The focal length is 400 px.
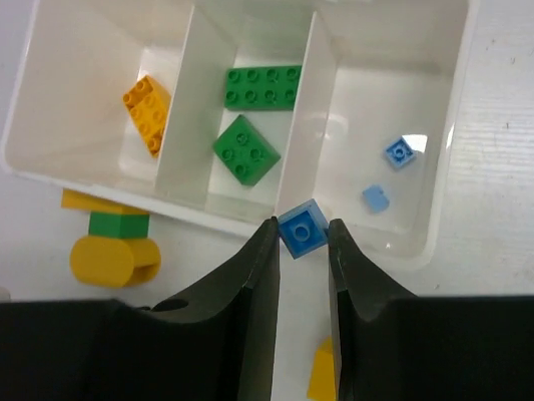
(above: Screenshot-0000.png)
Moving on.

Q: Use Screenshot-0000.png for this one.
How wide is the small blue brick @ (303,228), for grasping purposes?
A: 0.018 metres
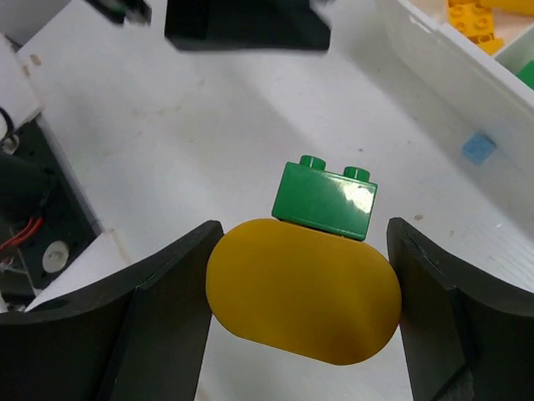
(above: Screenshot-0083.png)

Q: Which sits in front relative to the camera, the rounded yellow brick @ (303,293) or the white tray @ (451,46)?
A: the rounded yellow brick
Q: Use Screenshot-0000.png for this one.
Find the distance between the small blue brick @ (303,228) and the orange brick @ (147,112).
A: 0.226 metres
